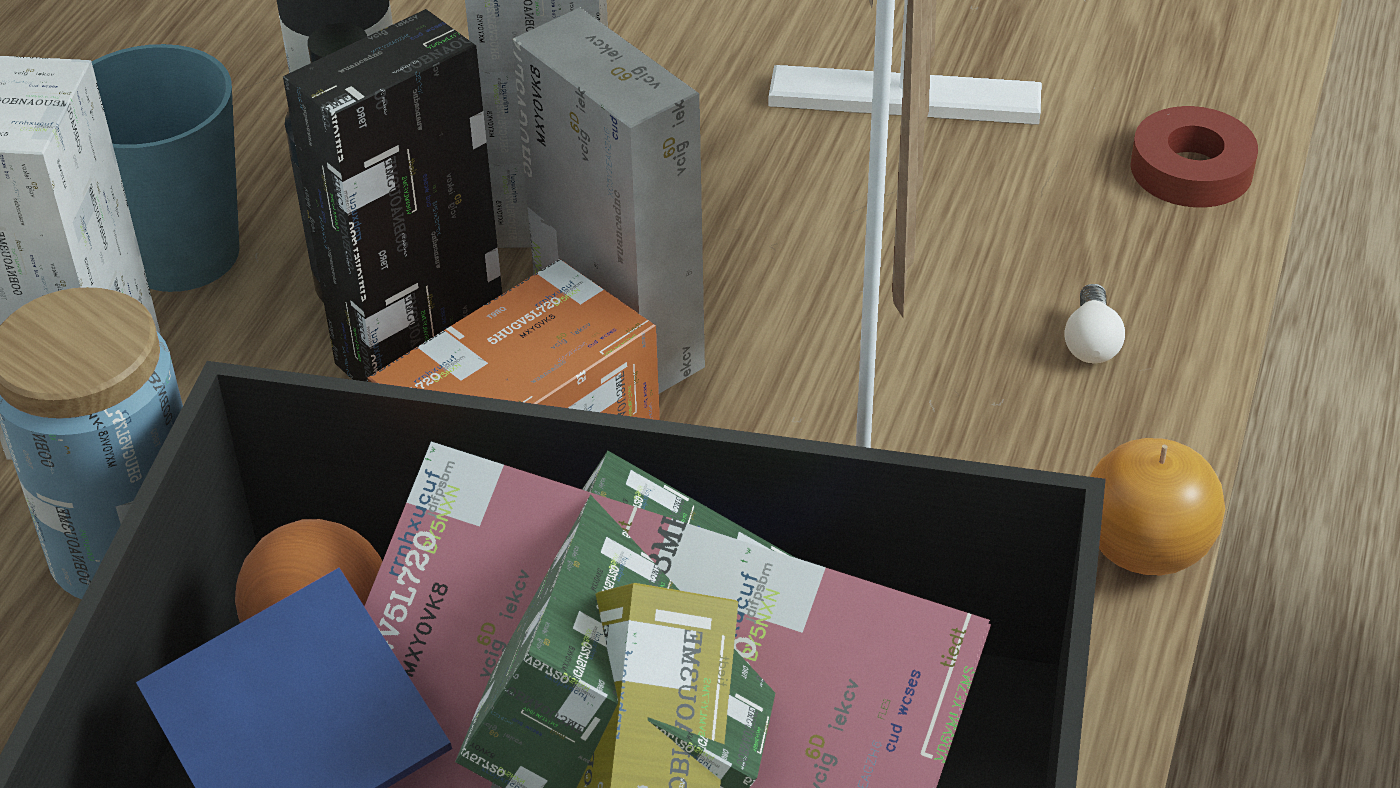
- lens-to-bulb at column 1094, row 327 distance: 112.9 cm
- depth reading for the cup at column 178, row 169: 113.6 cm
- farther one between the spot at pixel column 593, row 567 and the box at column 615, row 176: The box at column 615, row 176
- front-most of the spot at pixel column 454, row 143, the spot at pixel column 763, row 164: The spot at pixel column 454, row 143
